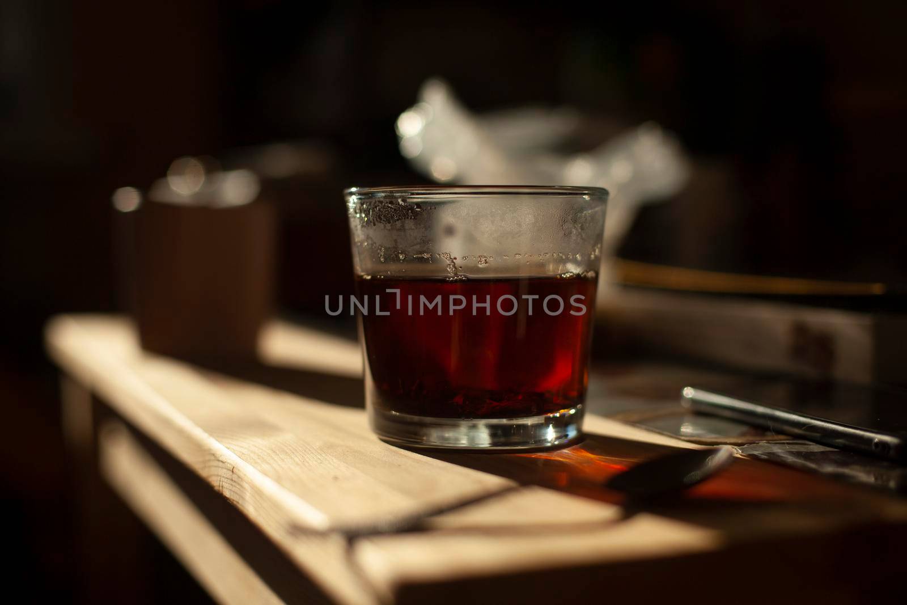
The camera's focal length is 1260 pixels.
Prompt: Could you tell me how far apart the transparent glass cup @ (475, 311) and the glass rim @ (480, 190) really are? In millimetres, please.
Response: 38

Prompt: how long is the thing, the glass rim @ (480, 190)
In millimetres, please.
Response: 82

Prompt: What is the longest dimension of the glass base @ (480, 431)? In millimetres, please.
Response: 65

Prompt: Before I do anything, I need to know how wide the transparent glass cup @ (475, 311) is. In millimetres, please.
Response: 83

